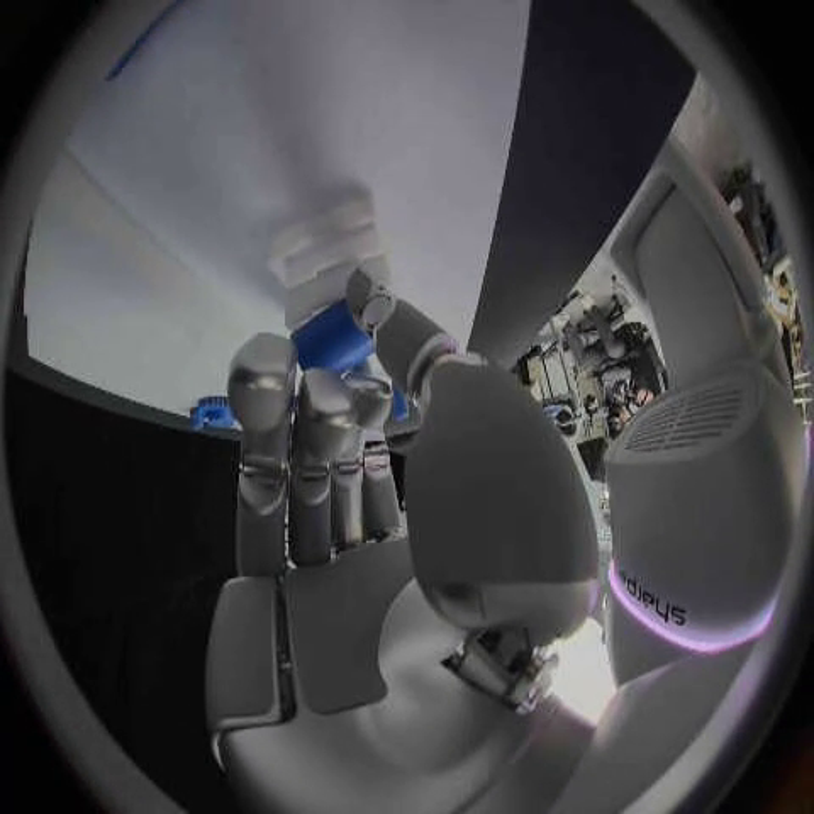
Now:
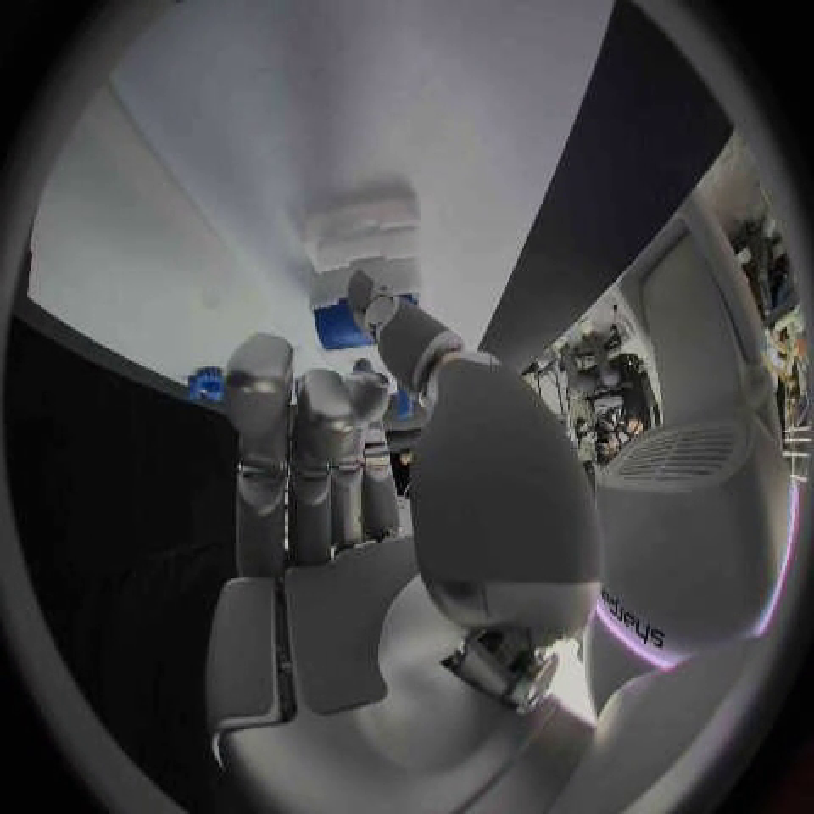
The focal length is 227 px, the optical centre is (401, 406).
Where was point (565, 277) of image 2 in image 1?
[547, 252]
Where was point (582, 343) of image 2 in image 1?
[584, 319]
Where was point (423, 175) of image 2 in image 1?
[374, 174]
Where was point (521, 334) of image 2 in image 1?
[511, 319]
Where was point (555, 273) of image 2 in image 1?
[536, 250]
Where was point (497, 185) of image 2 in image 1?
[455, 168]
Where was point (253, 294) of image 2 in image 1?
[234, 318]
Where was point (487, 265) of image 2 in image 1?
[460, 253]
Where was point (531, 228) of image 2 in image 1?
[501, 206]
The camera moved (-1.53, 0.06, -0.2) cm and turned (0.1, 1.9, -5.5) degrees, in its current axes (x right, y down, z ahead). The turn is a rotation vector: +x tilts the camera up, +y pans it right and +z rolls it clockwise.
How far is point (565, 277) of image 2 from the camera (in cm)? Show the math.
In image 1: (547, 252)
Lens distortion: too large to triangulate
Depth by eye: about 13.2 cm
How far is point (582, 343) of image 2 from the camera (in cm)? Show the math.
In image 1: (584, 319)
Lens distortion: too large to triangulate
Depth by eye: about 170.8 cm
